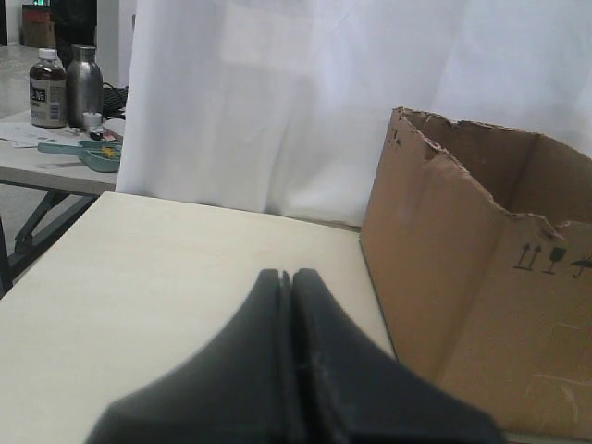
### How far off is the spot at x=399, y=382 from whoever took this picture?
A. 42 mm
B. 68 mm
B.

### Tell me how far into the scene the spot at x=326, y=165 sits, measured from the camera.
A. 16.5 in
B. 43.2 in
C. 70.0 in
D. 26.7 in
D.

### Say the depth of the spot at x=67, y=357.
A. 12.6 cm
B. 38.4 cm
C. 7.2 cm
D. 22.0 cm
B.

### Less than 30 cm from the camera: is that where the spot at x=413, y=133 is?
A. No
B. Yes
A.

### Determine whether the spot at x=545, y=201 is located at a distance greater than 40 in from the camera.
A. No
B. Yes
A.

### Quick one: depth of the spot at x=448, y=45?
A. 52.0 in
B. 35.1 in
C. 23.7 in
C.

